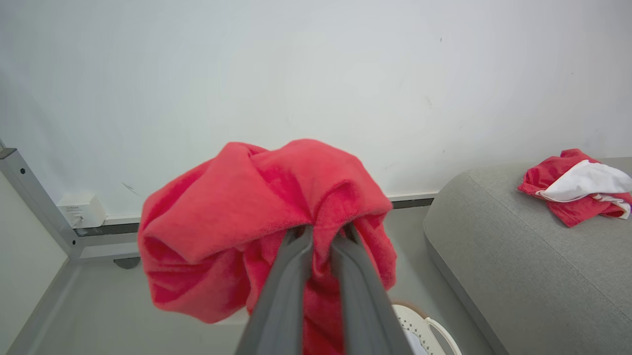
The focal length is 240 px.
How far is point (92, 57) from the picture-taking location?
503 millimetres

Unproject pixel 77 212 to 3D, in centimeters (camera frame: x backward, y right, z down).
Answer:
(-65.7, -68.1, 6.9)

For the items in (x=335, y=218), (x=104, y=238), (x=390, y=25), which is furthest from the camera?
(x=104, y=238)

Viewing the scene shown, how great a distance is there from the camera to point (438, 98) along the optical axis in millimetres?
731

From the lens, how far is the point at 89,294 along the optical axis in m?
0.611

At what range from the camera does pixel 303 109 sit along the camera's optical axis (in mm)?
670

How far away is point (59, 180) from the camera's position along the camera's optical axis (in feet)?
2.103

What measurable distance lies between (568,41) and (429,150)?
522mm

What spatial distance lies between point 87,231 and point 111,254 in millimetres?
158

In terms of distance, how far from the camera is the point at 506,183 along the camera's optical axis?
0.551 metres

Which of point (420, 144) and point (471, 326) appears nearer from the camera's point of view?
point (471, 326)

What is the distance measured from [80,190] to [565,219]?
1.184 m

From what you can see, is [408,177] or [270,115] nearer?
[270,115]

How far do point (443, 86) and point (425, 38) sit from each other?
0.155 meters

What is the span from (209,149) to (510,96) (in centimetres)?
96.8

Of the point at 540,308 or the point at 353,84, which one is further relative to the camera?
the point at 353,84

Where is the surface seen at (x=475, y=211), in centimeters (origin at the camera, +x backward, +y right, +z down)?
(-55.8, 37.1, 5.3)

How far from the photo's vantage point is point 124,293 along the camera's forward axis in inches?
24.58

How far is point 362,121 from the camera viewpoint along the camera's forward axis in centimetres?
72.7

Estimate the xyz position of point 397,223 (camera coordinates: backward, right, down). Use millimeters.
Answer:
(-920, 307, 132)

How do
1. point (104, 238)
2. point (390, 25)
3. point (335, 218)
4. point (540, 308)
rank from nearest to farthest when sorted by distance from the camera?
point (335, 218) < point (540, 308) < point (390, 25) < point (104, 238)

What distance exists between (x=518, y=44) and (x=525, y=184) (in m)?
0.464

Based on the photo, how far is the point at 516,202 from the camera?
0.508 m
